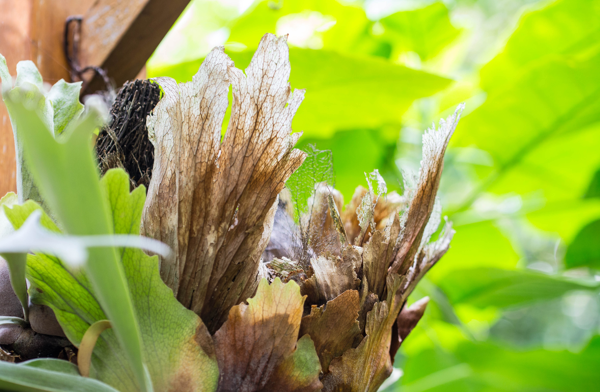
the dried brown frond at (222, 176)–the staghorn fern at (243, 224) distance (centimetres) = 5
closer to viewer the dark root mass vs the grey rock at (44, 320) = grey rock
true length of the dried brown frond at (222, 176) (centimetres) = 28
